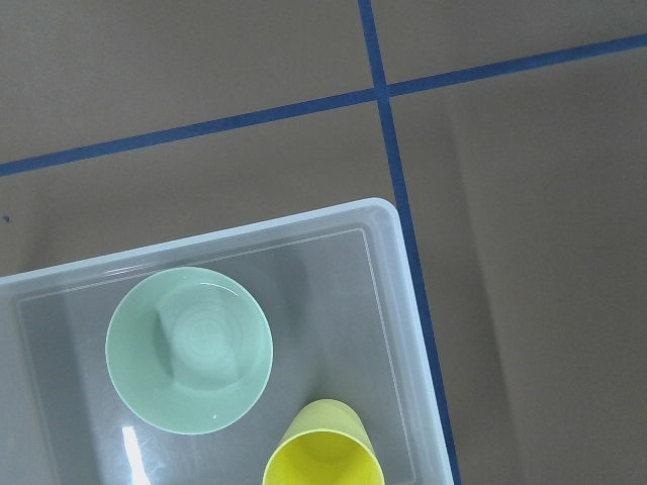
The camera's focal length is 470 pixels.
Given 90 cm, is the spot at (308, 312) nearer the camera than that?
yes

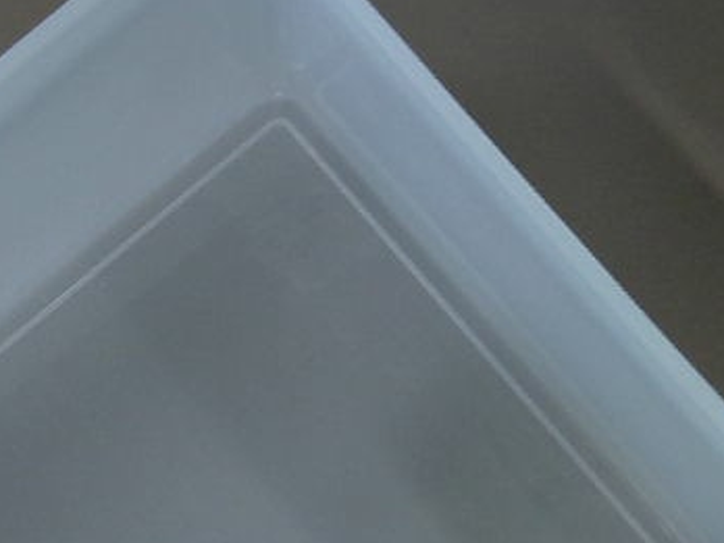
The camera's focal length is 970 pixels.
Given 70 cm, is the spot at (325, 207) nearer the camera than that?
yes

